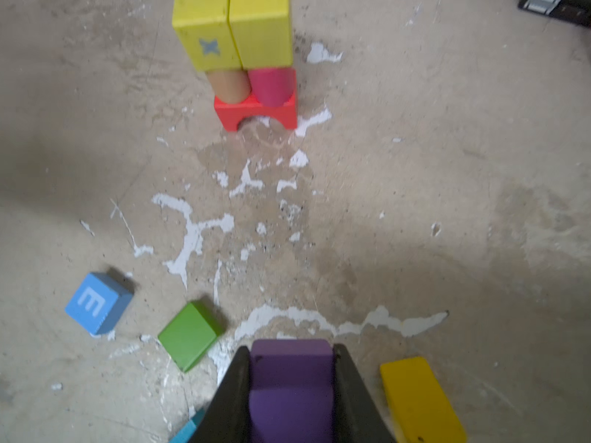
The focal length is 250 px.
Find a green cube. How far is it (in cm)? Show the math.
Position in the image: (189, 335)
Edge pixels: (172, 319), (207, 350)
Span in the image = √((207 − 172)² + (350 − 319)²) = 47 px
True span ≈ 3.0 cm
Depth = focal length × true span / span in the image = 250 × 3.0 / 47 = 16.0 cm
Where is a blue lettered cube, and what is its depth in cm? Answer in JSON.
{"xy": [98, 303], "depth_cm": 17.0}
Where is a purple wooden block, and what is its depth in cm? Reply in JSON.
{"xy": [291, 395], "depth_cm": 8.1}
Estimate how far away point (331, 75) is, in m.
0.22
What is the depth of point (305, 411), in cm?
8.0
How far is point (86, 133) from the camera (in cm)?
22.4
